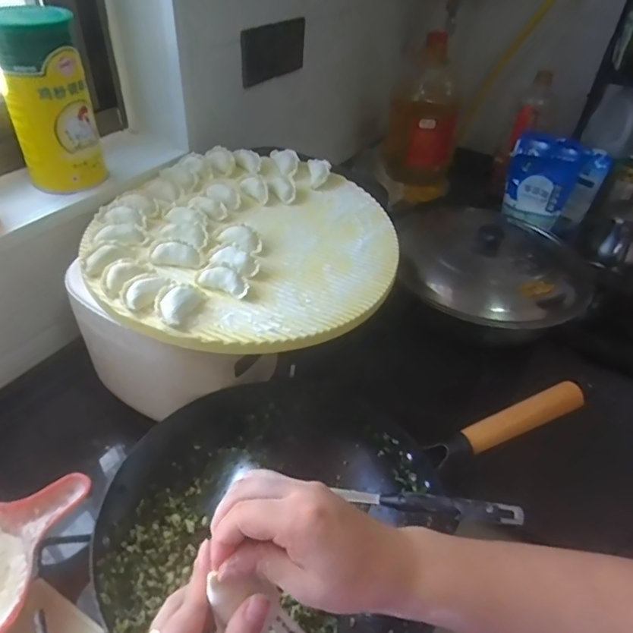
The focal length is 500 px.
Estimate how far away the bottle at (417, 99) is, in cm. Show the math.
Edge pixels: (436, 30), (413, 184)
Physical size ≈ 33.9 cm
Size in pixels = √((436 − 413)² + (184 − 30)²) = 156 px
Distance from the camera = focal length × physical size ÷ size in pixels = 500 × 33.9 ÷ 156 = 108.7 cm
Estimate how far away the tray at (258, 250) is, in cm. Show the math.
Edge pixels: (79, 250), (398, 250)
Physical size ≈ 40.7 cm
Size in pixels = 398 − 79 = 319 px
Distance from the camera = focal length × physical size ÷ size in pixels = 500 × 40.7 ÷ 319 = 63.8 cm
